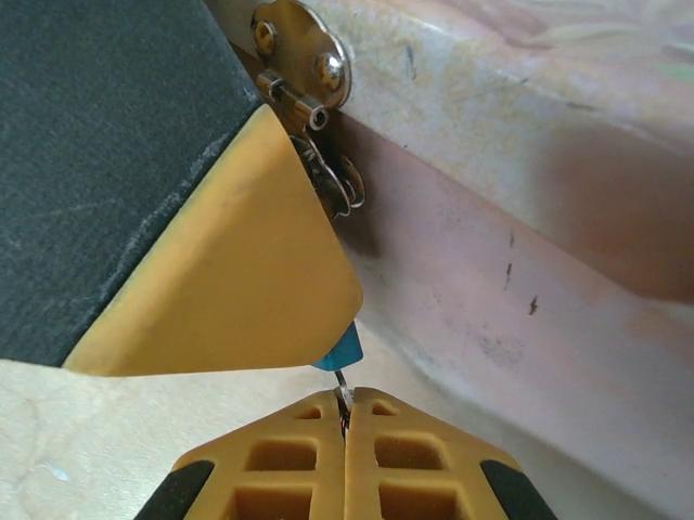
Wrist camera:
The distance between the lens and pixel (517,473) is 2.4 inches.
Pixel (477,469) sits 2.4 inches from the camera.
Relative to the camera, pixel (341,299) sits at a depth of 2.8 inches.
From the lens, pixel (37,91) is about 1.6 inches away.
The depth at pixel (358,460) is 2.5 inches.
In camera coordinates, pixel (196,475) has a depth of 2.4 inches.
